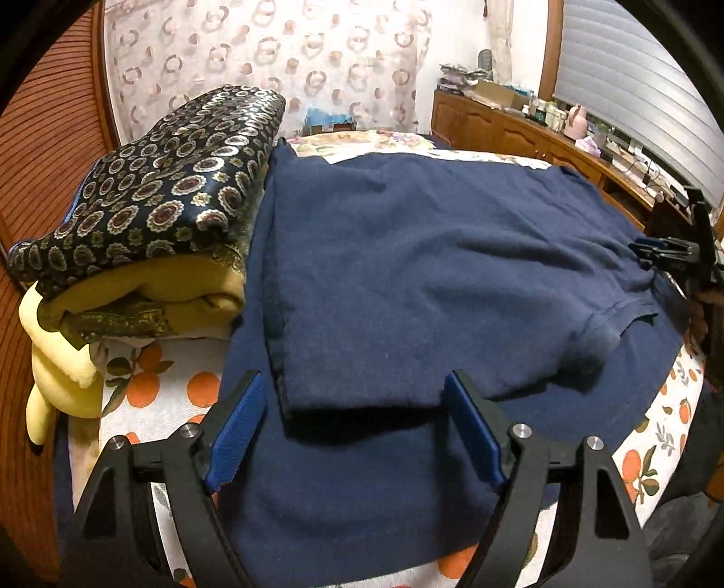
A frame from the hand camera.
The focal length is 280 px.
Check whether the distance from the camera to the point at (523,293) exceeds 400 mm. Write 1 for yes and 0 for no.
0
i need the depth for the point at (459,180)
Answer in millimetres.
235
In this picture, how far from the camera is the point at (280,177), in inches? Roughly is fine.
8
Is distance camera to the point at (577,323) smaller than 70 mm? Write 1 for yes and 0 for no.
0
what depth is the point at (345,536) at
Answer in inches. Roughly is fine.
3
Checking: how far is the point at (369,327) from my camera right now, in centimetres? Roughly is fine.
13
